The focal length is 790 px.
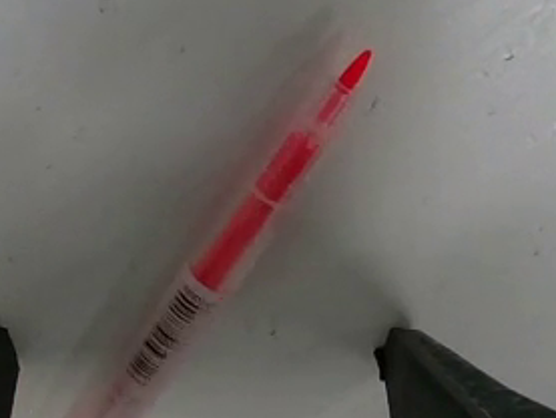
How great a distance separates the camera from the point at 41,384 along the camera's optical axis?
0.15 meters

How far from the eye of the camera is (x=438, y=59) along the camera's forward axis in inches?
4.56

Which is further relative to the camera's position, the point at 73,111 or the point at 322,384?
the point at 322,384

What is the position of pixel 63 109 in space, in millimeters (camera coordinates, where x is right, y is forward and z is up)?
(-33, 118, 15)

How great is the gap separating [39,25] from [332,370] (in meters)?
0.08

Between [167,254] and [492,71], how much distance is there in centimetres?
6.0

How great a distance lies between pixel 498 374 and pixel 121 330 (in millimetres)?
73

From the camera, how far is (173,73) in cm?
11.6

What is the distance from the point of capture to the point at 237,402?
0.511 feet

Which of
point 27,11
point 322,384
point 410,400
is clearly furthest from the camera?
point 322,384

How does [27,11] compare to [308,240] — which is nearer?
[27,11]

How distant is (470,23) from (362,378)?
0.235ft

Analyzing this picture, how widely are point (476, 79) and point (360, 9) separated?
0.068 ft

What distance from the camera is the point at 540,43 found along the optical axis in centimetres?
11.5

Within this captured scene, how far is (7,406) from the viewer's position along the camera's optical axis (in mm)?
142

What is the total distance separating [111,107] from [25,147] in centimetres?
1.6

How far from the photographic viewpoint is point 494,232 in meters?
0.13

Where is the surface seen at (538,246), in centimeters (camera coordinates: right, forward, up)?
(4.4, 13.5, -0.6)

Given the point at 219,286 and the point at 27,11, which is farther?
the point at 219,286

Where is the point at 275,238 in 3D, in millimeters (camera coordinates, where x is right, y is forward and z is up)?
(-1, 133, -5)

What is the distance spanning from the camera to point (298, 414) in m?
0.16

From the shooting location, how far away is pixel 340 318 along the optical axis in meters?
0.14

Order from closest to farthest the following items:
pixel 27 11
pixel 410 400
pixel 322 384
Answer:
pixel 27 11
pixel 410 400
pixel 322 384
